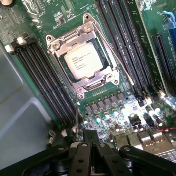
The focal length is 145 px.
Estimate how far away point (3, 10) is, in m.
0.185
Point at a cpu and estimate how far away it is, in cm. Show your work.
Position in the image: (83, 63)
Edge pixels: (76, 47), (91, 76)
Size in the image = sqrt((91 - 76)**2 + (76 - 47)**2) = 33 px
Real size ~ 4.3 cm
Depth = focal length * real size / size in the image = 145 * 4.3 / 33 = 18.9 cm
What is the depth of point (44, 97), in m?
0.223
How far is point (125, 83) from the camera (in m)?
0.208
